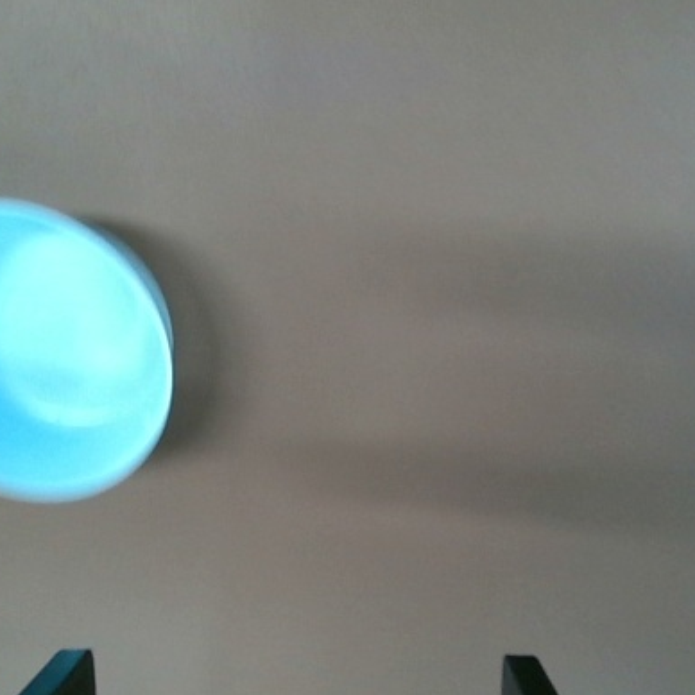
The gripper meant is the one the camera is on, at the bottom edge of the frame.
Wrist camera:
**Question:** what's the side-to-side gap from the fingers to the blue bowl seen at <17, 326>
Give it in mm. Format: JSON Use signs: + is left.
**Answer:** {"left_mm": 136}

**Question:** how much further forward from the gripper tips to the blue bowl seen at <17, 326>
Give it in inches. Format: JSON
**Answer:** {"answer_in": 6.1}

